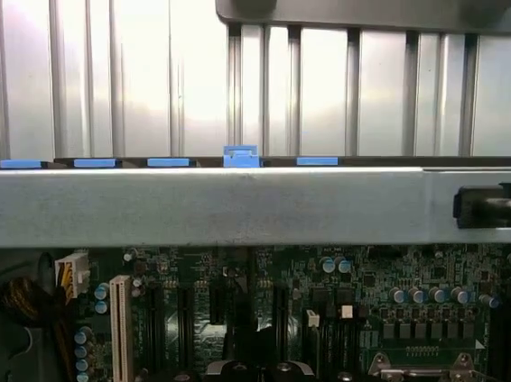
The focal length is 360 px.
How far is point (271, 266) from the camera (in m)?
0.230
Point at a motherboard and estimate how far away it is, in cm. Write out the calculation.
Location: (397, 314)
Edge pixels: (74, 308), (488, 328)
Size in the image = √((488 − 74)² + (328 − 308)²) = 414 px
Physical size ≈ 27.5 cm
Distance from the camera = focal length × physical size / size in the image = 360 × 27.5 / 414 = 23.9 cm
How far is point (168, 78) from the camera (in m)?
0.236
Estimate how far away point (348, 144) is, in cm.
23.8
